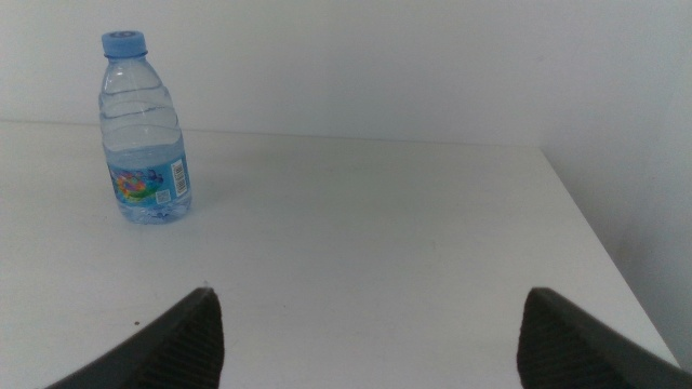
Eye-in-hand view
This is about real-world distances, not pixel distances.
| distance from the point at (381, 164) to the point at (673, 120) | 35 centimetres |
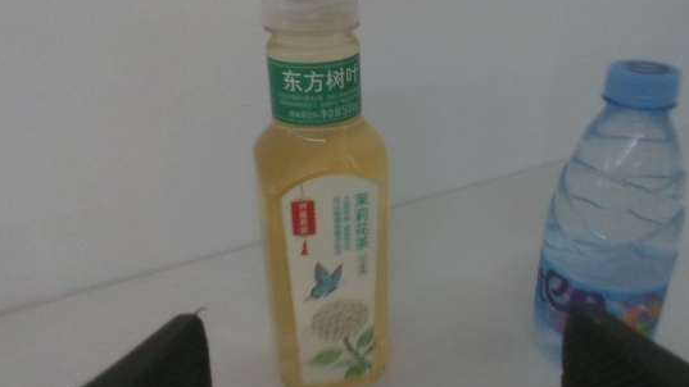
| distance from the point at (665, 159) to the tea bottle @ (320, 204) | 16 centimetres |
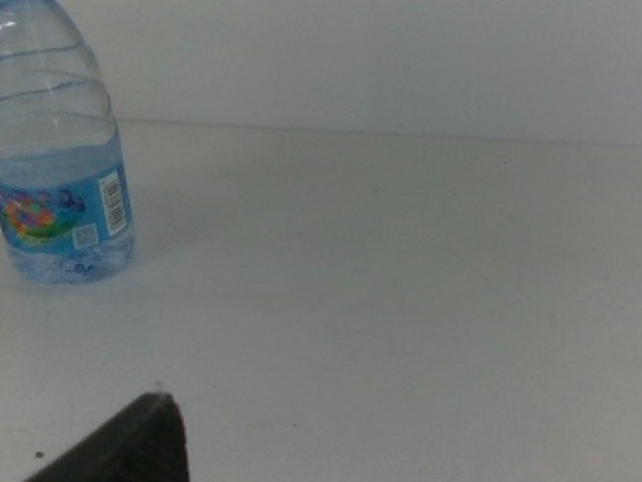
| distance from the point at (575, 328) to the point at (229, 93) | 33 centimetres |
